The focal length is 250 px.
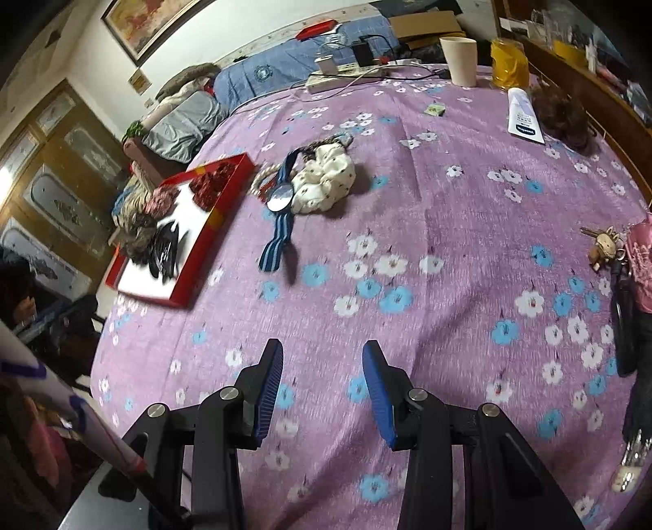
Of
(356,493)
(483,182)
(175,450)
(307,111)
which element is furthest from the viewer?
(307,111)

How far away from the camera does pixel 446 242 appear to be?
199 mm

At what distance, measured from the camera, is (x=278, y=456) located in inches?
6.39

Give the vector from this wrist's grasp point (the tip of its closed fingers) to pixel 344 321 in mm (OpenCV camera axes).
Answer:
(17, -4, 71)

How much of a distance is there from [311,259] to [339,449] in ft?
0.56

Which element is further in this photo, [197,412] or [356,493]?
[356,493]

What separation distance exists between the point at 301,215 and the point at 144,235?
27.6cm

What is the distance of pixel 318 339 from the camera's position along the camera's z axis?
20.1 centimetres

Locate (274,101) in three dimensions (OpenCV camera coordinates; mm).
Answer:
(-129, -493, 550)

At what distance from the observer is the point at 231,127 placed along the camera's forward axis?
1.813 ft

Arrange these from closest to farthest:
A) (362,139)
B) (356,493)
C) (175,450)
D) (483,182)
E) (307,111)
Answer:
(175,450) < (356,493) < (483,182) < (362,139) < (307,111)

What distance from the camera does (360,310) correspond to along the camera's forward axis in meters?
0.20

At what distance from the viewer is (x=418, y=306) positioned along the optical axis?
18.4 cm

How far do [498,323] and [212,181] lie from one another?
0.40 m

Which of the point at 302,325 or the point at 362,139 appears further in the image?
the point at 362,139

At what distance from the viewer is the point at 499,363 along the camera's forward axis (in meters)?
0.14

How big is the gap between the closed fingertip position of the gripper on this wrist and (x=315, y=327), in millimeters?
78

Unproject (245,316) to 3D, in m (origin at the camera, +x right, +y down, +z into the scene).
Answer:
(-0.076, 0.035, 0.239)

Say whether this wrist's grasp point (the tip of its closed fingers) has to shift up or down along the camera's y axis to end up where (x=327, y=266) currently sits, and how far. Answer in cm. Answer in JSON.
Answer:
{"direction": "up", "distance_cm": 5.0}

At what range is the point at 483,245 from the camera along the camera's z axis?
18.5 cm

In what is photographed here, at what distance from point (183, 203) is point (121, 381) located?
1.088ft

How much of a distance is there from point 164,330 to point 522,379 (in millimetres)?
379

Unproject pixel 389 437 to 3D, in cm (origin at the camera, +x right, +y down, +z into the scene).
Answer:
(2.1, 4.9, 6.6)

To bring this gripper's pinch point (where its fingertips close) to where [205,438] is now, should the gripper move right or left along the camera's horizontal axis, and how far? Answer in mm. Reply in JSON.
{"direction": "left", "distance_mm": 35}

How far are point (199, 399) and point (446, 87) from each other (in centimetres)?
62.2

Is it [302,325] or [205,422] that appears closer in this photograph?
[205,422]

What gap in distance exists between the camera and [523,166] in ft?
0.66
